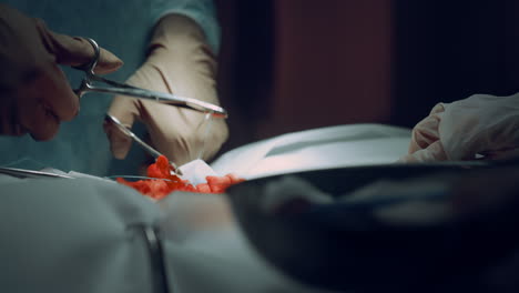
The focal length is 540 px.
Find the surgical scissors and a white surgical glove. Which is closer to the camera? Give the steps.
Surgical scissors: pixel (141, 93), depth: about 52.4 cm
White surgical glove: pixel (177, 78), depth: about 60.5 cm
Compare the depths: 52.4 < 60.5
Closer to the camera: surgical scissors
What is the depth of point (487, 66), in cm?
53.7
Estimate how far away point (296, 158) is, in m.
0.657
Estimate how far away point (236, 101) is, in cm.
65.4
